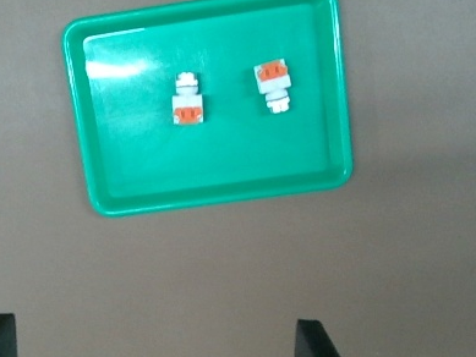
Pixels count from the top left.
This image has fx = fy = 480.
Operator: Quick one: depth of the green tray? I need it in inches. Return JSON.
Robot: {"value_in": 24.6}
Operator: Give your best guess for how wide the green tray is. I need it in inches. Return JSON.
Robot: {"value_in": 13.2}
